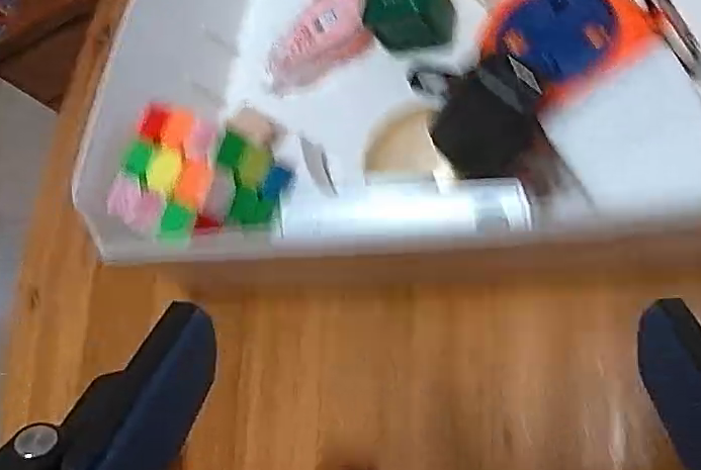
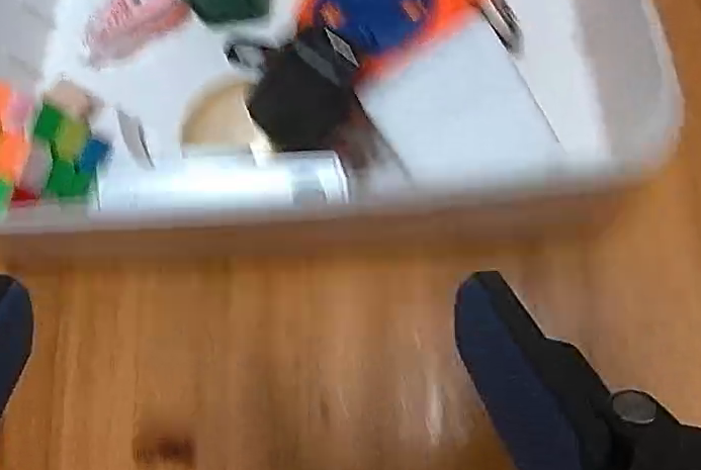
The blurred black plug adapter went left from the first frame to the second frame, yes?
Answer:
yes
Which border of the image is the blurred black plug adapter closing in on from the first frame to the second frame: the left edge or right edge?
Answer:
left edge
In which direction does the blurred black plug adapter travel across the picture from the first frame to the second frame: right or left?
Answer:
left
